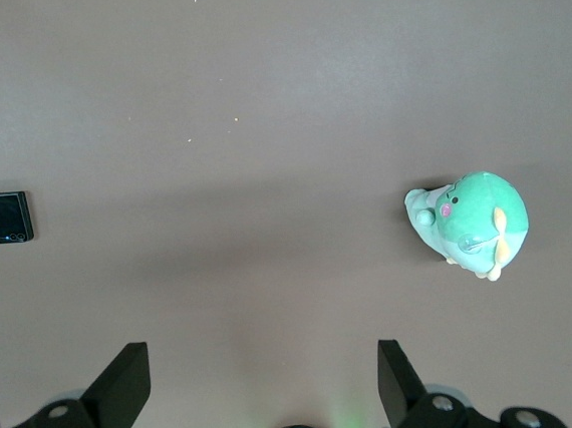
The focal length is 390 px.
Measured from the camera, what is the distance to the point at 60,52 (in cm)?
58.2

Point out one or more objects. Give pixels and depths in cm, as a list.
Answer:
- phone (5, 217): 62.8 cm

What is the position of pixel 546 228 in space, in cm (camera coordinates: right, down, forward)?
(41.9, 2.3, 61.6)

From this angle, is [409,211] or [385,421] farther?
[385,421]

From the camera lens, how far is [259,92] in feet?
1.922

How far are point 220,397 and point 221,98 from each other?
0.525 m

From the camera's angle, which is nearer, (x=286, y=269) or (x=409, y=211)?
(x=409, y=211)

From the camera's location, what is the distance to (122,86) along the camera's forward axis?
0.591 meters

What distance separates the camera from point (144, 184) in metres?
0.624

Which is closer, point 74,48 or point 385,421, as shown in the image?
point 74,48

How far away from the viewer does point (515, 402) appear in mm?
690

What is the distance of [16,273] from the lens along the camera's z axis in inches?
26.31

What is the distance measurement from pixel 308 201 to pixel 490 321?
373 mm

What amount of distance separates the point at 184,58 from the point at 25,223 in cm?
37.2

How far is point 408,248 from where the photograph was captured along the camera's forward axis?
63.2 centimetres

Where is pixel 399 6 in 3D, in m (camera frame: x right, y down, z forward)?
(0.165, -0.300, 0.551)

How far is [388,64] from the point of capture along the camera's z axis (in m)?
0.570

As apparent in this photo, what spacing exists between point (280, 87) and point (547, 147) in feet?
1.380
